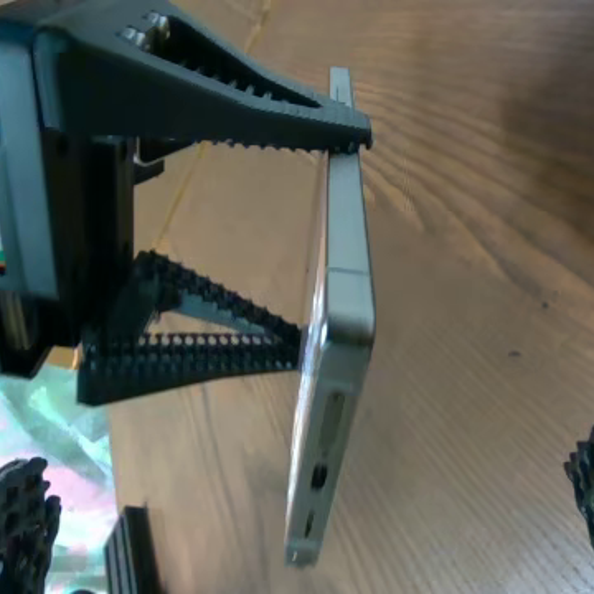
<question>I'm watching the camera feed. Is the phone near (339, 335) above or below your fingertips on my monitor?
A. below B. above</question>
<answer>B</answer>
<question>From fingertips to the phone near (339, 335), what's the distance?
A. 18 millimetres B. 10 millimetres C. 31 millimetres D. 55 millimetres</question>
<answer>C</answer>
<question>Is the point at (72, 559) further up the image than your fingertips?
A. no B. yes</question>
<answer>A</answer>
